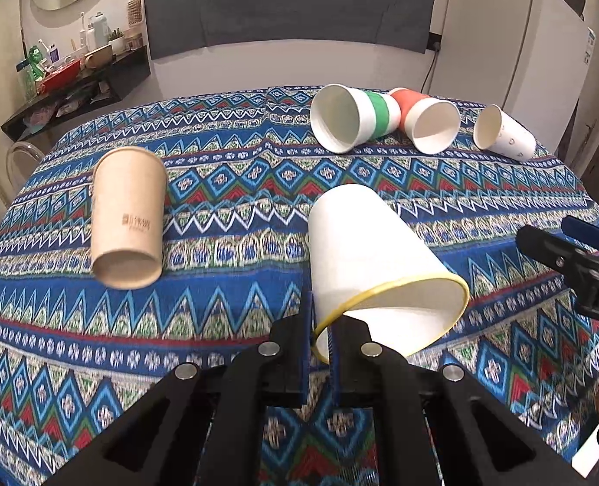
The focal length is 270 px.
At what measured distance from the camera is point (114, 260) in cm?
13.8

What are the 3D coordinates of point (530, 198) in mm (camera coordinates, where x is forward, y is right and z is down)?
(247, 299, -55)

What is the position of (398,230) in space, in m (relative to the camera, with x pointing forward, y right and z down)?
(0.126, 0.049, -0.006)

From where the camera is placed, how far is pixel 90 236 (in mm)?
193

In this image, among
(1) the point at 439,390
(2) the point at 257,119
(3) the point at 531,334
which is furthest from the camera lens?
(2) the point at 257,119

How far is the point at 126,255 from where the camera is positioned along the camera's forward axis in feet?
0.46

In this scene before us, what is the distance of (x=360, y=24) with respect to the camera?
2.511ft

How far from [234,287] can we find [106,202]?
10.4 cm

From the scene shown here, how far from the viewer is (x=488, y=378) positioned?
126mm

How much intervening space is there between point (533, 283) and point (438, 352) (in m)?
0.13

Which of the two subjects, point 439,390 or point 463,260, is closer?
point 439,390

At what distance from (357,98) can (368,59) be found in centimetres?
94.4

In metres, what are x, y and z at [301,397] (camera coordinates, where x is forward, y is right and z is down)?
(0.066, 0.000, 0.044)

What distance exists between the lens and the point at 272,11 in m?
0.70

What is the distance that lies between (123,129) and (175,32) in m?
0.74

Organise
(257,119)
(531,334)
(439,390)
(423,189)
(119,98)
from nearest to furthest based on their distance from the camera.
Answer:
(439,390) → (531,334) → (423,189) → (257,119) → (119,98)

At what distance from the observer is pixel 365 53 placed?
871 millimetres

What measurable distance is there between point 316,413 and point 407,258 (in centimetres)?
9.4

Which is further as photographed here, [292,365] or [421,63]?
[421,63]

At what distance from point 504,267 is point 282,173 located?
0.734 ft

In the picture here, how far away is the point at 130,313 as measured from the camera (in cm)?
15.3

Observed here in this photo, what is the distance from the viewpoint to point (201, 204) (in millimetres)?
218

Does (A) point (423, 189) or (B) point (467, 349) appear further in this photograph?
(A) point (423, 189)
